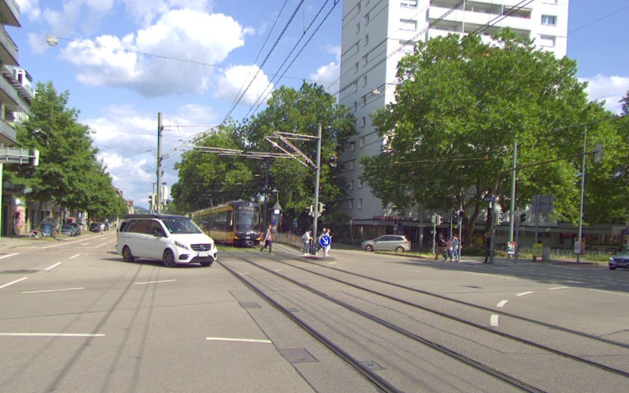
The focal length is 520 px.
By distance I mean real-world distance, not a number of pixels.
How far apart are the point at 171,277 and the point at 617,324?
1083 cm

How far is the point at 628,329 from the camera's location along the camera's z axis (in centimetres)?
938

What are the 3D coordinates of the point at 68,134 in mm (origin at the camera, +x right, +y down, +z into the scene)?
(-21832, -5415, 44503)

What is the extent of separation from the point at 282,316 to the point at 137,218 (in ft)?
44.5

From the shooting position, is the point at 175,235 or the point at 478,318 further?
the point at 175,235

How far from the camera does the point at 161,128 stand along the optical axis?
30.3m

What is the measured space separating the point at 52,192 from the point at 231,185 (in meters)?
34.1

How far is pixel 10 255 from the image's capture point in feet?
77.6

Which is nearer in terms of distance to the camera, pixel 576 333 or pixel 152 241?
pixel 576 333

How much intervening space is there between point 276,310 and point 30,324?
4.17 metres

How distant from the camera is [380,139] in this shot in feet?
229

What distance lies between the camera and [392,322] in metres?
8.85

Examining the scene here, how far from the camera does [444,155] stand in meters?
53.1

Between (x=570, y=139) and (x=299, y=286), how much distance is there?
45.5m

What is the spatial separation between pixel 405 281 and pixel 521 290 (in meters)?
3.15

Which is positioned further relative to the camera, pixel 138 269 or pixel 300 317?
pixel 138 269

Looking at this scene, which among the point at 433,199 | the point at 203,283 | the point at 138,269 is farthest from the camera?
the point at 433,199

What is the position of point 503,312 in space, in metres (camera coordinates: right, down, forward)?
(3.69, 2.23, 10.82)

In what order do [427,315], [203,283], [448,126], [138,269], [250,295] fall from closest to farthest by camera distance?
[427,315] → [250,295] → [203,283] → [138,269] → [448,126]

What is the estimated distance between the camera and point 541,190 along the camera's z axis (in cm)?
4672

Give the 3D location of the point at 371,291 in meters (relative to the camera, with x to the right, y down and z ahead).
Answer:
(1.42, 2.31, 13.42)

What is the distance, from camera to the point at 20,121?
44.5 metres

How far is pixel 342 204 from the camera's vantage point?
266 ft
